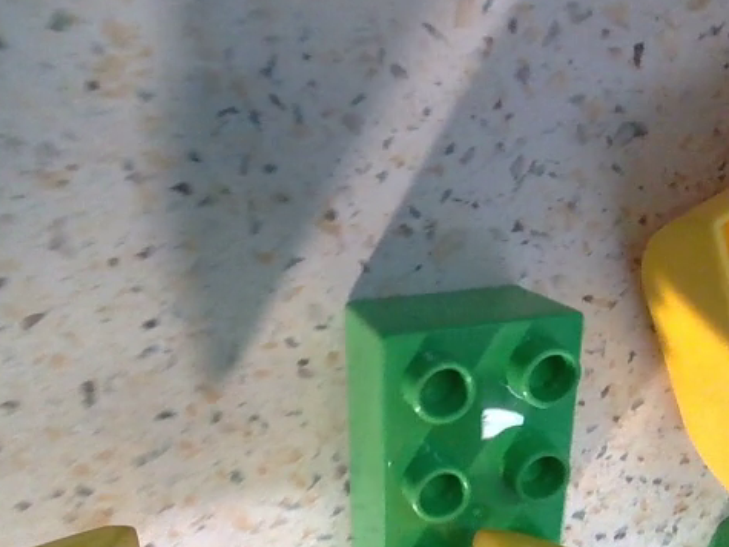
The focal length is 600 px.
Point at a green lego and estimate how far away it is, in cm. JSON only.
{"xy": [458, 466], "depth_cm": 9.0}
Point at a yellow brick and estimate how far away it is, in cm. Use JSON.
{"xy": [726, 374], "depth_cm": 9.4}
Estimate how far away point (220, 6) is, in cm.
8.2
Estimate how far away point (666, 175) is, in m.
0.103
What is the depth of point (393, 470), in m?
0.090
